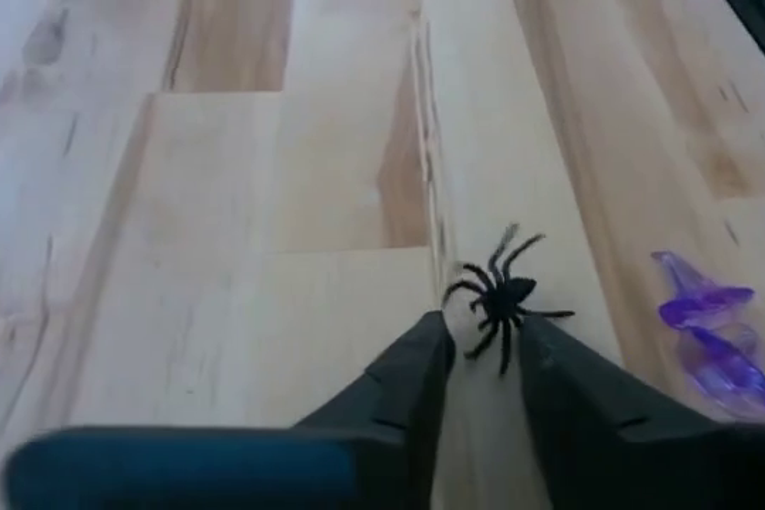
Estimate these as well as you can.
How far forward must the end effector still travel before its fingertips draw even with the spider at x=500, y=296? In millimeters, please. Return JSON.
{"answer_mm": 11}
